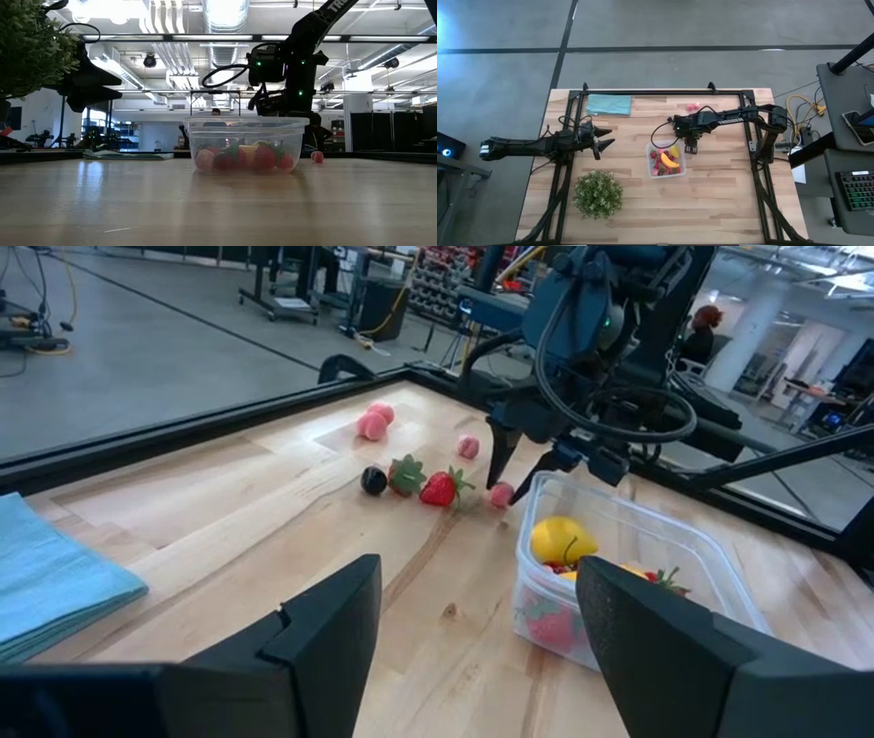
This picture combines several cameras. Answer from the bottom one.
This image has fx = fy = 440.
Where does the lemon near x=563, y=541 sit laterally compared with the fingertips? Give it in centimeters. Should be 9.5 cm to the right.
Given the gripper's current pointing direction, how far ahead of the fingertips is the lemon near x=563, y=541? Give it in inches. Something like 9.9 in.
